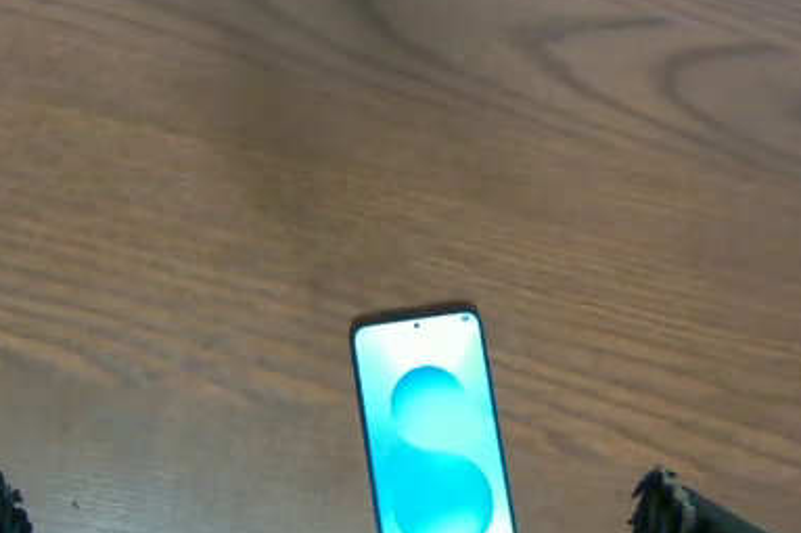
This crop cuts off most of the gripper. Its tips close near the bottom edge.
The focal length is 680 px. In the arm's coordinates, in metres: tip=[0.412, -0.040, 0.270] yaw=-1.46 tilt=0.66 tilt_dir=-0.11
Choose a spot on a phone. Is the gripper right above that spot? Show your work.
Phone: at (417, 345)
Spot straight below the gripper: (244, 436)
Gap right in the picture ≈ 0.092 m
Gap up in the picture ≈ 0.049 m
Picture right, in the arm's axes = (cos(yaw), sin(yaw)) = (cos(-1.46), sin(-1.46)) = (0.111, -0.994)
Picture up, in the arm's axes = (-sin(yaw), cos(yaw)) = (0.994, 0.111)
Move = gap right × picture right + gap up × picture up = 0.092 × (0.111, -0.994) + 0.049 × (0.994, 0.111) = (0.059, -0.086) m
Target = tip + move = (0.412, -0.040) + (0.059, -0.086) = (0.471, -0.126) m
Length of the move = √(0.059² + (-0.086)²) = 0.104 m
Lined up (within 0.02 m)? 0.104 ≥ 0.02, so no
